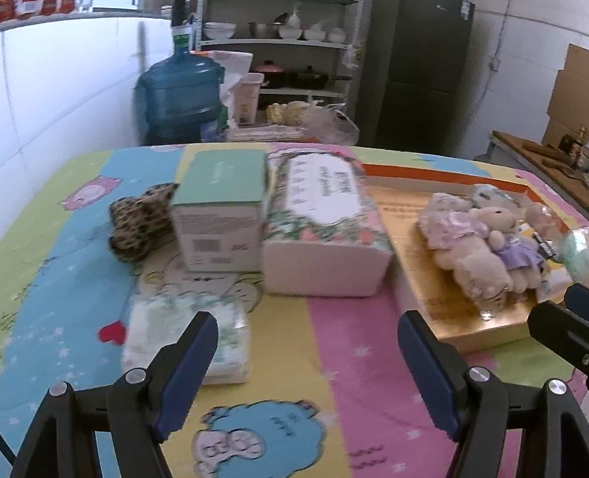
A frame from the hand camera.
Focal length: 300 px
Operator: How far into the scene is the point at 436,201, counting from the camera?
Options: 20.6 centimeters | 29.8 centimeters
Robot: 29.8 centimeters
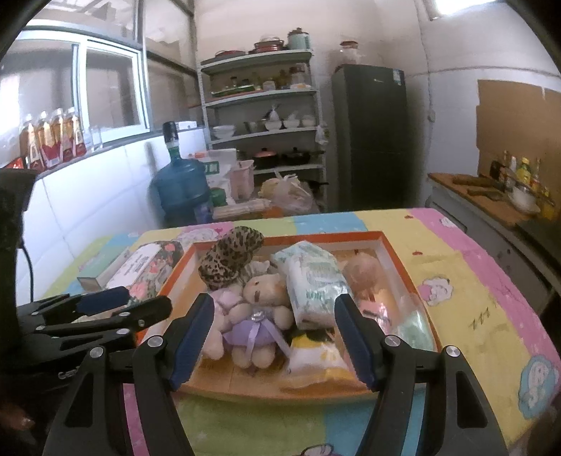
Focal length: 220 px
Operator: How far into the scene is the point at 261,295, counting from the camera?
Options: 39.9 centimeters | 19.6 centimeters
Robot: 19.6 centimeters
